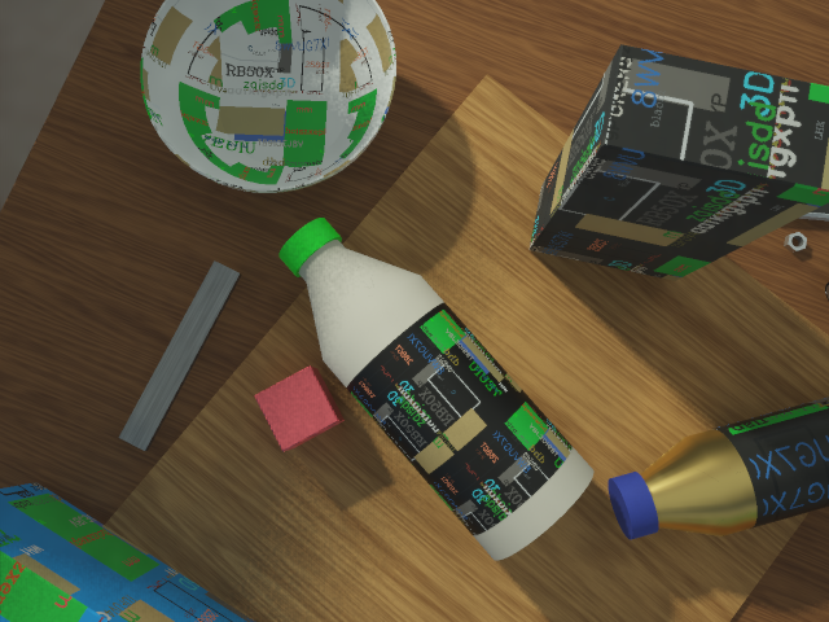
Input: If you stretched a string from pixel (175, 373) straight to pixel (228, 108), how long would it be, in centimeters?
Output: 15.0
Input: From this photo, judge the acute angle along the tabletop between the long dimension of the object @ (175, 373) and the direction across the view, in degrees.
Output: 64
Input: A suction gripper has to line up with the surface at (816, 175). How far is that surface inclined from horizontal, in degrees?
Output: 0
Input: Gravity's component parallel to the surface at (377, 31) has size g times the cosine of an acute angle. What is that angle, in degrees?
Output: 20
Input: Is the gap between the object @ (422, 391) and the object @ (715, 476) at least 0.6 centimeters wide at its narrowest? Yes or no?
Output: Yes.
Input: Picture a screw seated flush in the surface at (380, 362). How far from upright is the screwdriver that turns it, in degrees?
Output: 21
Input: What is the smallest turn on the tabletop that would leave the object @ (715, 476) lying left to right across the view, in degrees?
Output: 15
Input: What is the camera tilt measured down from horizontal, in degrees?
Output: 82
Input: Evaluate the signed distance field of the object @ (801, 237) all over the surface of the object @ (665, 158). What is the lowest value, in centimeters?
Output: 5.6
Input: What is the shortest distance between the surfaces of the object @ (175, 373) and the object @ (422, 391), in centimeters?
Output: 3.6
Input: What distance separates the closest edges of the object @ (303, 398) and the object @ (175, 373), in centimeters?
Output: 4.3
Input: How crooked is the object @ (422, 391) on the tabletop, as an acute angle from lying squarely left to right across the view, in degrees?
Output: 49
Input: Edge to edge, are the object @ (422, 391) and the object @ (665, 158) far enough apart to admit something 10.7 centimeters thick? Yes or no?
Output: No.
